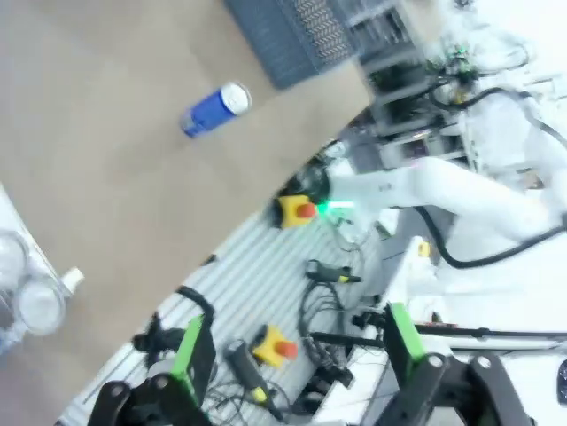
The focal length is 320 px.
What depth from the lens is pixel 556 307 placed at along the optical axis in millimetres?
701

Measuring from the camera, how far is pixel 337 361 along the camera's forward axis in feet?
2.858

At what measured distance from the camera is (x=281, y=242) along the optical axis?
0.841 metres

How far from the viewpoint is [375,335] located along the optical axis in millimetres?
931

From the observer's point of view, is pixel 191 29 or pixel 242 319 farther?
pixel 242 319

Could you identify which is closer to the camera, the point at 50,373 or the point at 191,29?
the point at 50,373

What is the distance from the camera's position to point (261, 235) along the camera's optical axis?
0.798 m

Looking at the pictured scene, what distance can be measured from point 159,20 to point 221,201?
0.359 metres

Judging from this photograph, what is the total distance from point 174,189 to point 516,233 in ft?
2.291

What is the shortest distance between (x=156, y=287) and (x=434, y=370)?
1.496 ft

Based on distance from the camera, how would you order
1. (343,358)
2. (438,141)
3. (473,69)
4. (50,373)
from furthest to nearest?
1. (438,141)
2. (343,358)
3. (473,69)
4. (50,373)

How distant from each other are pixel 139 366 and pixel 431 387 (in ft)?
2.021

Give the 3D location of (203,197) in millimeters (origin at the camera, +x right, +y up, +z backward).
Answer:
(-138, 35, -538)

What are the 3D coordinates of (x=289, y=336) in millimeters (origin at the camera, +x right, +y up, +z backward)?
(14, -319, -829)

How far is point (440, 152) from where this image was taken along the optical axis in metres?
2.601

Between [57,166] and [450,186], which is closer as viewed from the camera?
[57,166]

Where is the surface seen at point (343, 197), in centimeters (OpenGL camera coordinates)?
(17.2, 6.0, -92.7)

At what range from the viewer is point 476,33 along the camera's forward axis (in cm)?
229.7

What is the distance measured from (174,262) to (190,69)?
0.341 metres

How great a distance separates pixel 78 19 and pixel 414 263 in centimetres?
123.6

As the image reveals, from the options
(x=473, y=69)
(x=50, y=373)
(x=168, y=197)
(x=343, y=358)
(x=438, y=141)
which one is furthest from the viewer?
(x=438, y=141)

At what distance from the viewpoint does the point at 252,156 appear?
61.8cm

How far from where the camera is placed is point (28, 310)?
0.741 feet
